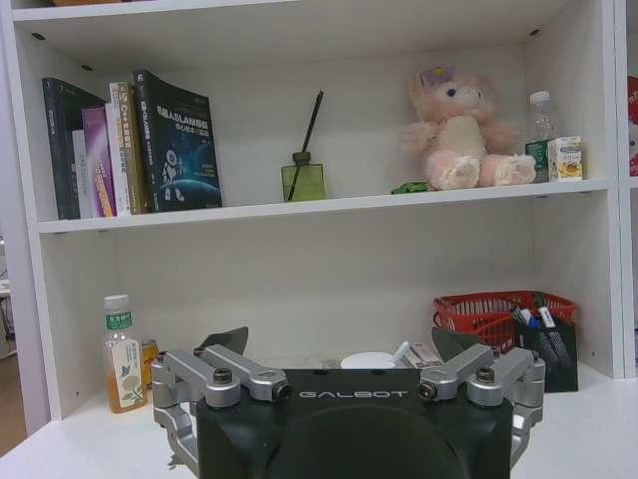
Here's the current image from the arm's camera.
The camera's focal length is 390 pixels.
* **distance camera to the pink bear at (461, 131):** 76 cm
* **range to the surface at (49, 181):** 69 cm
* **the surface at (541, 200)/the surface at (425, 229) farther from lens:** The surface at (425, 229)
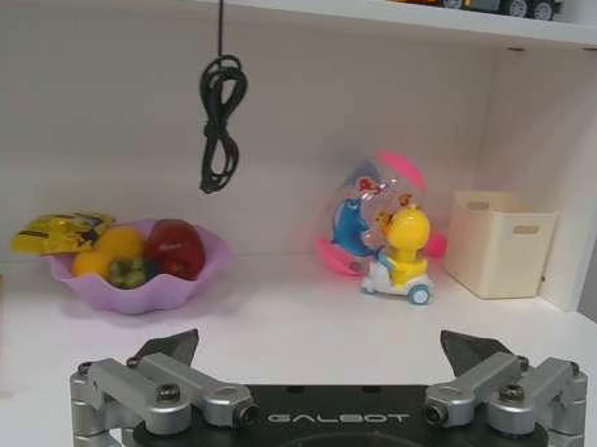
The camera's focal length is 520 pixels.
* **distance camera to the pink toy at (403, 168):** 68 cm
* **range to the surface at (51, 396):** 42 cm
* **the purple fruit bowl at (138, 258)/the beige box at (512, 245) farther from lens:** The beige box
